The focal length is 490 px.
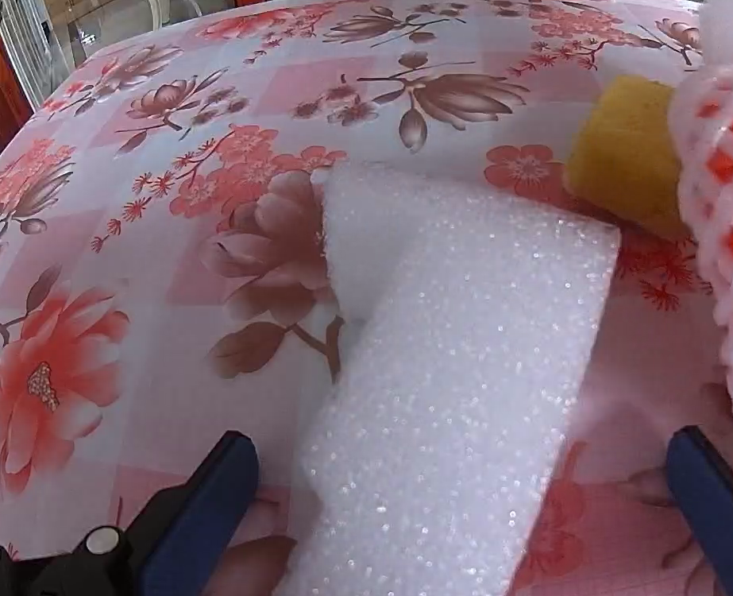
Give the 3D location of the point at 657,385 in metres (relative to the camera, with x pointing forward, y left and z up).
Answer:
(0.113, -0.077, -0.024)

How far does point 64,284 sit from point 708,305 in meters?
0.24

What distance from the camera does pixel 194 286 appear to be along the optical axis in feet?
0.53

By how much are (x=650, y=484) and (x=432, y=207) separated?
84 mm

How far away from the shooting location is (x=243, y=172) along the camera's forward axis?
0.20m

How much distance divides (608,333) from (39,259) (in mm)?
236

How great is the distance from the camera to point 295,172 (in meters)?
0.19

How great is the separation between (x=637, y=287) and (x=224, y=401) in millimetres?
127

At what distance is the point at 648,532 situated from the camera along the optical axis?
92 millimetres

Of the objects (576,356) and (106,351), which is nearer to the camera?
(576,356)

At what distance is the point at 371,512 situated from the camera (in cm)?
6.6

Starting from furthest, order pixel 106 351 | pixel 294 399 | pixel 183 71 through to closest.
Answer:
pixel 183 71
pixel 106 351
pixel 294 399

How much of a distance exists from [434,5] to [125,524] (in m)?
0.33

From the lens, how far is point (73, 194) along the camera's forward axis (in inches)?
8.68

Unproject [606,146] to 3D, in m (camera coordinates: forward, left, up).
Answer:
(0.128, -0.069, 0.046)

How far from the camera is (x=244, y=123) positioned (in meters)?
0.22

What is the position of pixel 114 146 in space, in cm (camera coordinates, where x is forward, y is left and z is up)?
(24.0, 14.4, 8.2)

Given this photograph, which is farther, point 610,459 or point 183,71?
point 183,71

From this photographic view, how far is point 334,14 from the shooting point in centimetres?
30.4

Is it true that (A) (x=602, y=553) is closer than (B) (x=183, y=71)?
Yes

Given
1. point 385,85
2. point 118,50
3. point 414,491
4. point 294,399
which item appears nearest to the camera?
point 414,491

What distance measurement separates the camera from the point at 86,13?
10.665 ft

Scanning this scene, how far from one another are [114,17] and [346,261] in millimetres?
4073
